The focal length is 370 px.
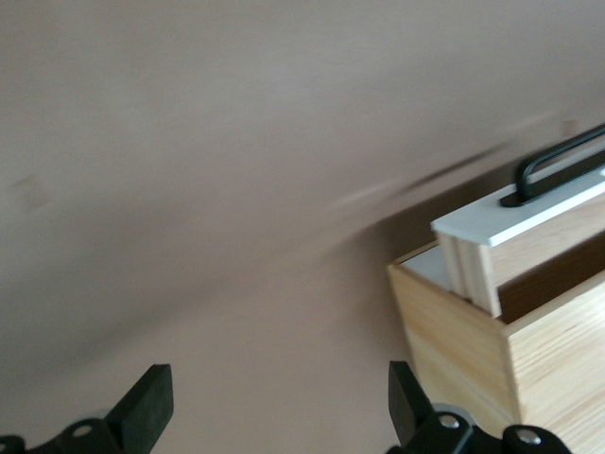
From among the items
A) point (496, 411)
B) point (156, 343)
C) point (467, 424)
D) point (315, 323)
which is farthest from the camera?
point (315, 323)

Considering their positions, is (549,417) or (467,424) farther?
(549,417)

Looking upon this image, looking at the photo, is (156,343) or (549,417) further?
(156,343)

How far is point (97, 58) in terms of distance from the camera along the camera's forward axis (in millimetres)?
344

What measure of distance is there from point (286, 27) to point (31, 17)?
23.3 cm

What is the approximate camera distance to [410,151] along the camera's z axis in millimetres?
469

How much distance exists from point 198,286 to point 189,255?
3.8 cm

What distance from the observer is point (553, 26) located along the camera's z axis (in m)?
0.49

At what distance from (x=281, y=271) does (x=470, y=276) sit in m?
0.21

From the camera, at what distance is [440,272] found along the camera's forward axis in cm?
44.2

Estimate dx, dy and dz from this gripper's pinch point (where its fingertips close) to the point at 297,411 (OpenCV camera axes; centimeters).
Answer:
(-0.1, 18.8, 34.1)

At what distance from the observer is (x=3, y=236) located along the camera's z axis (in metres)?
0.35

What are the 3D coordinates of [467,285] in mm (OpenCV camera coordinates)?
(162, 54, 365)

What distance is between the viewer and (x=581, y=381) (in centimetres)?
35.0

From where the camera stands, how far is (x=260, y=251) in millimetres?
436

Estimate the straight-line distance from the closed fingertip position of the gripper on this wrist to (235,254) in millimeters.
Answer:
275

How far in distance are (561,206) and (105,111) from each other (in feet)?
1.43

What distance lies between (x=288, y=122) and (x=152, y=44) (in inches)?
6.08

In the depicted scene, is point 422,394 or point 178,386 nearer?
point 422,394

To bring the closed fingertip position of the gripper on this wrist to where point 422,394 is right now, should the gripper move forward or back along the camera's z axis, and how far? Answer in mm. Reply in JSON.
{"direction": "back", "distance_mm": 44}

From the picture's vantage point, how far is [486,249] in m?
0.33

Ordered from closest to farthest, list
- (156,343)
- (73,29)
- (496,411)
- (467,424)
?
(467,424) < (73,29) < (496,411) < (156,343)

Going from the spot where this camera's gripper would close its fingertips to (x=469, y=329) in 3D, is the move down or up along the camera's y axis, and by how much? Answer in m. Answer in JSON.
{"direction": "down", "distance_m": 0.036}

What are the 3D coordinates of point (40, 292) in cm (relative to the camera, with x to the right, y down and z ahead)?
(-27.2, 6.3, 37.2)

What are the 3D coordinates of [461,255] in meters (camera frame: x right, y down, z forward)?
(0.152, 0.024, 0.356)

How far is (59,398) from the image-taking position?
1.318ft

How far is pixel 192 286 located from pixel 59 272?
0.13m
